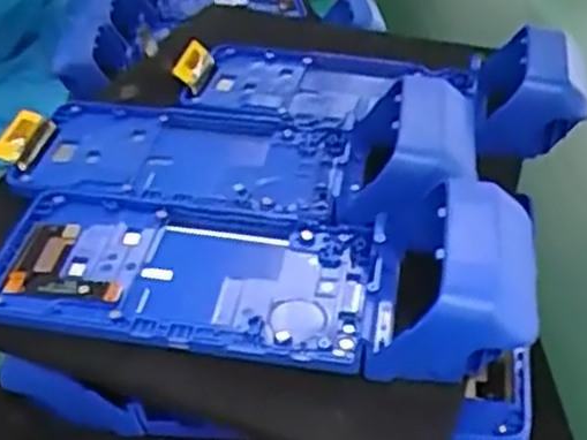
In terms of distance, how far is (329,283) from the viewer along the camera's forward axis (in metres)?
0.352

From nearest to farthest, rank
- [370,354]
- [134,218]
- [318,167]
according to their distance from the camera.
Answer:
[370,354] → [134,218] → [318,167]

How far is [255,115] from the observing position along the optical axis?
460 mm

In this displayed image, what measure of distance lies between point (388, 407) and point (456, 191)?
92 mm

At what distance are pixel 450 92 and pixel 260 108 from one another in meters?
0.117

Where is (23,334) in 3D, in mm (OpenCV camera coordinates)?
(-110, 47, 332)

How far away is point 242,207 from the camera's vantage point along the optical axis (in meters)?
0.394

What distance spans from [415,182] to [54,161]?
192 mm

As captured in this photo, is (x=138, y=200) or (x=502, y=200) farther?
(x=138, y=200)

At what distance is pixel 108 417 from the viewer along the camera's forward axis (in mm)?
354

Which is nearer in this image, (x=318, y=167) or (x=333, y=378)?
(x=333, y=378)

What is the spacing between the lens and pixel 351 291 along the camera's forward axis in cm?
35.3

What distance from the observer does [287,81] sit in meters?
0.497

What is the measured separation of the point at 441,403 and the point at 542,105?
6.80 inches

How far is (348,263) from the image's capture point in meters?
0.364

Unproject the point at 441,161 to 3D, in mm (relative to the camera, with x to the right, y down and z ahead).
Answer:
(65, -25, 353)

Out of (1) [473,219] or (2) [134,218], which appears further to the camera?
(2) [134,218]

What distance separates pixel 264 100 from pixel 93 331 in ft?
0.652

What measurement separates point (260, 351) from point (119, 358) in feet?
0.184

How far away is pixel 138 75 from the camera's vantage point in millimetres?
504

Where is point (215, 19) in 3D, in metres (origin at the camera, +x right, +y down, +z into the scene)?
(-0.058, -0.149, 0.602)

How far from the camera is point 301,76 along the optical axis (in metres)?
0.504

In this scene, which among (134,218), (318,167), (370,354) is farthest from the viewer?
(318,167)
